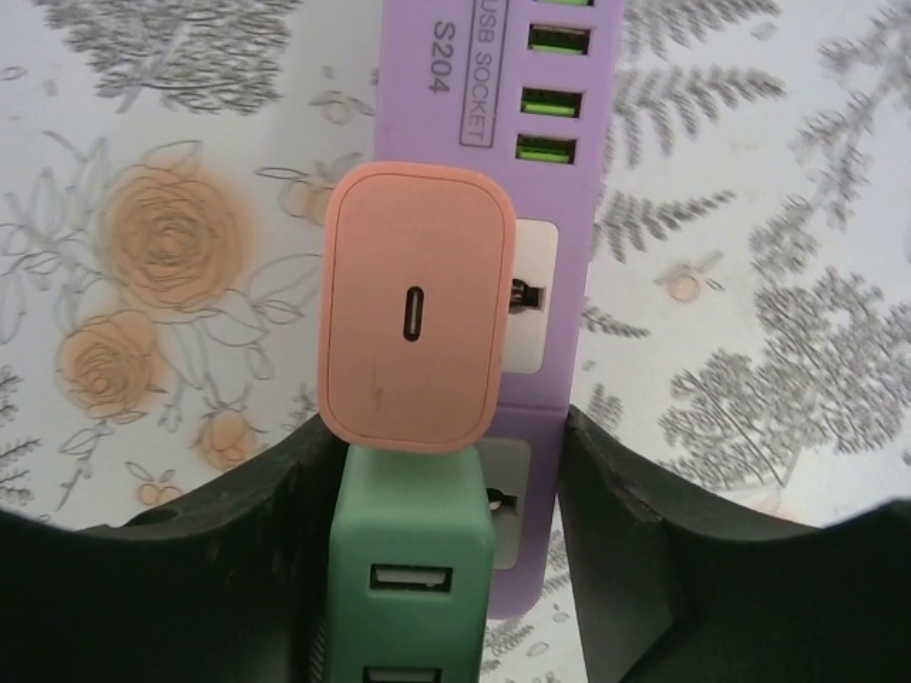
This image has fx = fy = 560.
For the purple socket strip to reach the pink plug near column 413, row 306, which vertical direction in the image does it need to move?
=> down
In terms of the image's left and right, which way does the USB ports go to reach the pink plug near column 413, row 306?
=> left
Horizontal direction for moving the USB ports to the green plug near column 413, row 569? (left/right)
=> left
With the pink plug near column 413, row 306 as the reference, is the USB ports down or up on screen?
=> up
